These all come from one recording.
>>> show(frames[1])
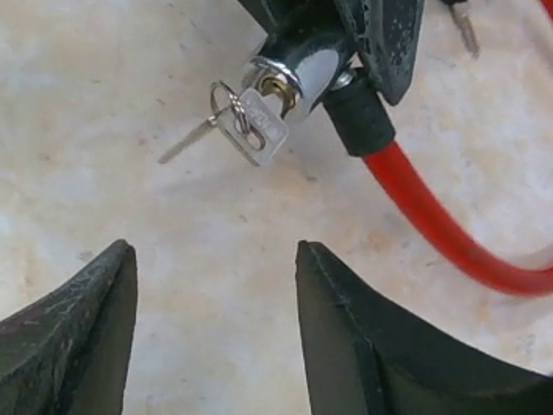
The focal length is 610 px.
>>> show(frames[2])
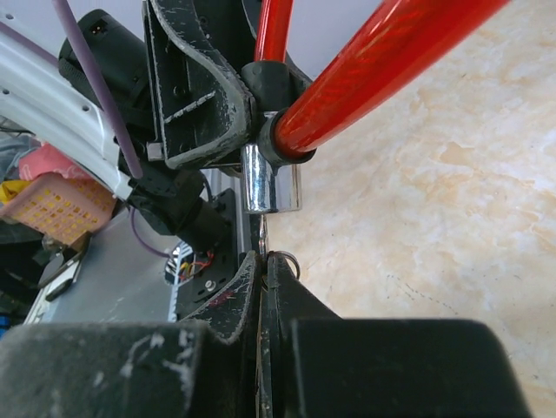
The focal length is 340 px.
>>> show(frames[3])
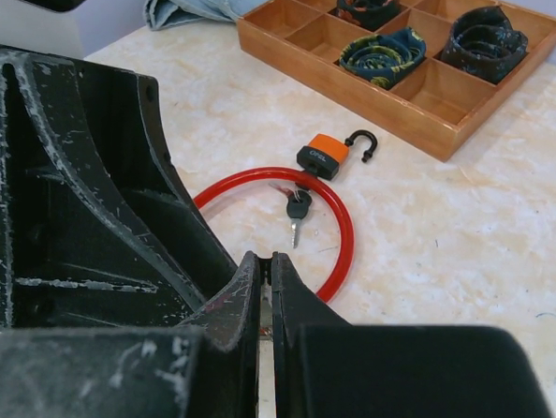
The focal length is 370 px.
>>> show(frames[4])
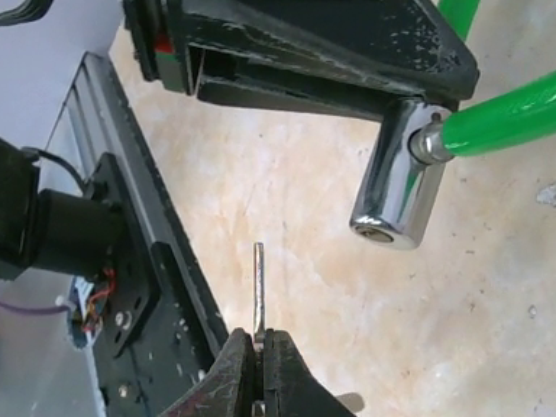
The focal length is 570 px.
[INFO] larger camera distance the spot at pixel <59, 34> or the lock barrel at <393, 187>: the spot at pixel <59, 34>
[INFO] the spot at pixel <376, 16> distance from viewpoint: 16 cm
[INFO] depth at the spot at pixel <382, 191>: 16 cm
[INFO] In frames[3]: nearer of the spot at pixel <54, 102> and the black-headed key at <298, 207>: the spot at pixel <54, 102>
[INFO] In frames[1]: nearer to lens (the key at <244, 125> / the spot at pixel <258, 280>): the key at <244, 125>
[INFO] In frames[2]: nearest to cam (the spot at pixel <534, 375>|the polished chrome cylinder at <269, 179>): the polished chrome cylinder at <269, 179>
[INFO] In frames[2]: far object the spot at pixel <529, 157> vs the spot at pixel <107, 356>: the spot at pixel <529, 157>
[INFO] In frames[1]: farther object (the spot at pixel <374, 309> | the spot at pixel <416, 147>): the spot at pixel <416, 147>
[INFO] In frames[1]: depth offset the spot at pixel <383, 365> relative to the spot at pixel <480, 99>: -24 cm
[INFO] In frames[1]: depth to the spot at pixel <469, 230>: 30 cm
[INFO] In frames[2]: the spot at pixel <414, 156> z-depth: 38 cm
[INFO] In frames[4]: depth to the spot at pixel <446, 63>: 16 cm
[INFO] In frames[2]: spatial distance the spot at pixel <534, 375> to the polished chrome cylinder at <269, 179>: 21 cm
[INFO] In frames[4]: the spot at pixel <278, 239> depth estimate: 30 cm
